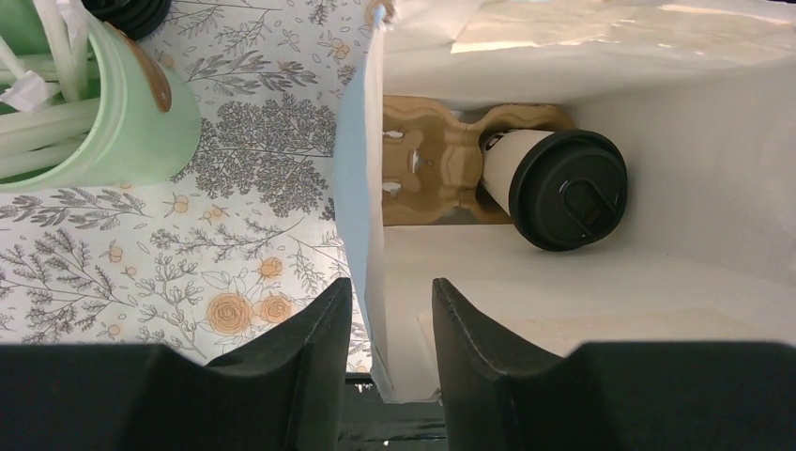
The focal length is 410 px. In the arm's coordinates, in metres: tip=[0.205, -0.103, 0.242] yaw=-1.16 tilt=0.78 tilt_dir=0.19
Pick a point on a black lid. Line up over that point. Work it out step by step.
Black lid: pixel (568, 193)
Going straight down, the gripper lands at: (344, 220)
Offset right in the picture ≈ 0.142 m
Offset up in the picture ≈ 0.030 m
Picture right, in the arm's axes = (cos(yaw), sin(yaw)) = (cos(-1.16), sin(-1.16)) = (0.399, -0.917)
Picture up, in the arm's axes = (-sin(yaw), cos(yaw)) = (0.917, 0.399)
Move = offset right × picture right + offset up × picture up = 0.142 × (0.399, -0.917) + 0.030 × (0.917, 0.399) = (0.084, -0.118) m
New position = tip + move = (0.205, -0.103) + (0.084, -0.118) = (0.289, -0.221) m
Distance to move = √(0.084² + (-0.118)²) = 0.145 m
Lined up to begin with (within 0.02 m)? 0.145 ≥ 0.02, so no
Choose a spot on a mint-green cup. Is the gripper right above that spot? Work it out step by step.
Mint-green cup: pixel (136, 149)
Going straight down, the gripper lands at: (344, 220)
Offset right in the picture ≈ -0.133 m
Offset up in the picture ≈ 0.055 m
Picture right, in the arm's axes = (cos(yaw), sin(yaw)) = (cos(-1.16), sin(-1.16)) = (0.399, -0.917)
Picture up, in the arm's axes = (-sin(yaw), cos(yaw)) = (0.917, 0.399)
Move = offset right × picture right + offset up × picture up = -0.133 × (0.399, -0.917) + 0.055 × (0.917, 0.399) = (-0.003, 0.144) m
New position = tip + move = (0.205, -0.103) + (-0.003, 0.144) = (0.202, 0.041) m
Distance to move = √((-0.003)² + 0.144²) = 0.144 m
Lined up (within 0.02 m)? 0.144 ≥ 0.02, so no
